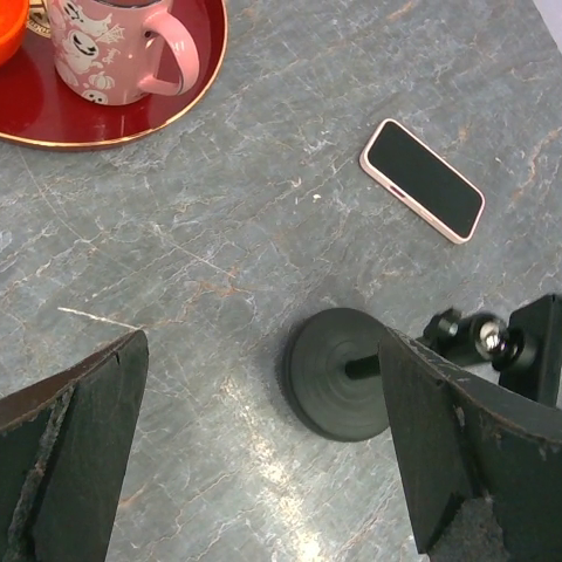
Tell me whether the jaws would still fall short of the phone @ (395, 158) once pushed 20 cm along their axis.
yes

